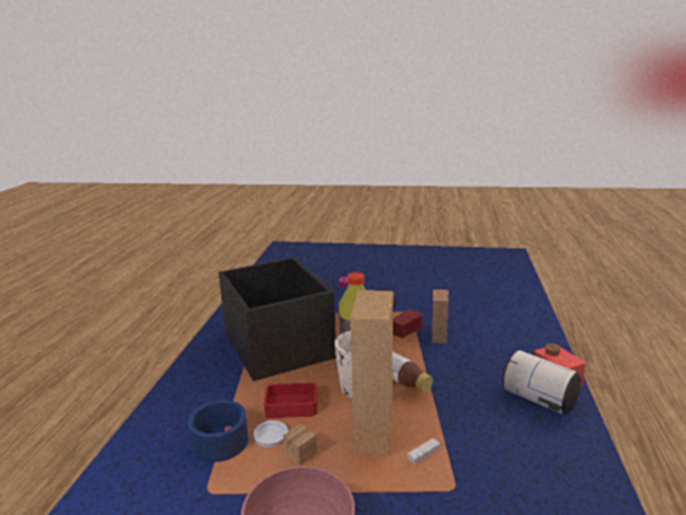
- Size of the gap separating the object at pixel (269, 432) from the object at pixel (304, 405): 0.017 m
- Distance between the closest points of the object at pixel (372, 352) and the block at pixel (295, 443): 0.057 m
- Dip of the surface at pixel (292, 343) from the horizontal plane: 90°
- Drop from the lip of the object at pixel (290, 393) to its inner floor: 0.022 m
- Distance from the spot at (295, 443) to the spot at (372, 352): 0.187 m
